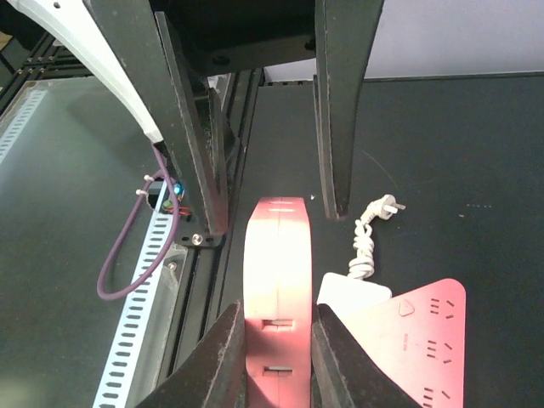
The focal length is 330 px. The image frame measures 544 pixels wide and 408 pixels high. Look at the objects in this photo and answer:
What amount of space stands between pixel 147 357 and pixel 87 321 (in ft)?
0.333

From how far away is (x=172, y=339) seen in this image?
1.325 feet

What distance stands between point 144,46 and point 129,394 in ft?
1.334

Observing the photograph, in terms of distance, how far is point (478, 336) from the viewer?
36.3cm

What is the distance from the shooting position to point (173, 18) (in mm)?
103

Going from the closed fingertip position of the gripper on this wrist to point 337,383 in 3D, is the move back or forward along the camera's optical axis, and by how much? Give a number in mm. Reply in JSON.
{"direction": "back", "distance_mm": 34}

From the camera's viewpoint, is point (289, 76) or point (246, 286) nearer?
point (246, 286)

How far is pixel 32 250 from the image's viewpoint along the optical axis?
0.502 meters

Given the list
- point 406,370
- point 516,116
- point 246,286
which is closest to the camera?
point 246,286

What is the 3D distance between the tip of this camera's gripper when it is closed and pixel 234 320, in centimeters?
1.7

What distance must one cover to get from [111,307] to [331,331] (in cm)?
43.5

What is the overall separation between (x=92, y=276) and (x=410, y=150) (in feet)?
1.648

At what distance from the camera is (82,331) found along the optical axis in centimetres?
42.4

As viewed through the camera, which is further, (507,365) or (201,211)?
(507,365)

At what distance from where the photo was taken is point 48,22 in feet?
1.064

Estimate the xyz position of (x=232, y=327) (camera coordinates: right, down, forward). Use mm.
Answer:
(-9, 29, 79)

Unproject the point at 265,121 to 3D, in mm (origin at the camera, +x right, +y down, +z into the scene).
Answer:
(-5, -148, 585)

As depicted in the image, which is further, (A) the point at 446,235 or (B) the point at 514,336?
(A) the point at 446,235

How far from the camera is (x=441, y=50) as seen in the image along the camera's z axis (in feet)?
1.875

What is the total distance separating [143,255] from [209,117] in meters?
0.388

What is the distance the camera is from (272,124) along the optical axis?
22.75 inches

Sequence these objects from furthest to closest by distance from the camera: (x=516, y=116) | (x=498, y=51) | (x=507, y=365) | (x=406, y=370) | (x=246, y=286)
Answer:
1. (x=498, y=51)
2. (x=516, y=116)
3. (x=507, y=365)
4. (x=406, y=370)
5. (x=246, y=286)

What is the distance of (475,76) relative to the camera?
0.574 metres

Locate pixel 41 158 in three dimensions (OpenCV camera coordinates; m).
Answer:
(-0.420, -0.086, 0.608)

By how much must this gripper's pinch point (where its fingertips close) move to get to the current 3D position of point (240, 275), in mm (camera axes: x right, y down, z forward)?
(-40, 60, 344)

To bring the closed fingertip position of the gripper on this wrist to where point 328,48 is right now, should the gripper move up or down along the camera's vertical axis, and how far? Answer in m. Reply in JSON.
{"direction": "up", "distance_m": 0.076}

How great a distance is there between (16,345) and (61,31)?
0.387 m
